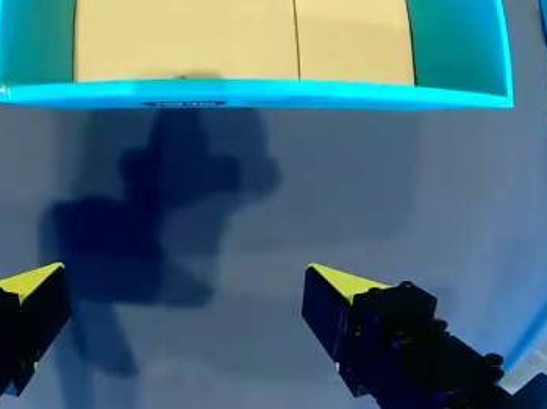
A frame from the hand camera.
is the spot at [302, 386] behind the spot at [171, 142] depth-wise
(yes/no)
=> Yes.
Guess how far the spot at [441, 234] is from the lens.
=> 40.5 centimeters.
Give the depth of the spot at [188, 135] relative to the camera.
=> 28.6 centimeters.
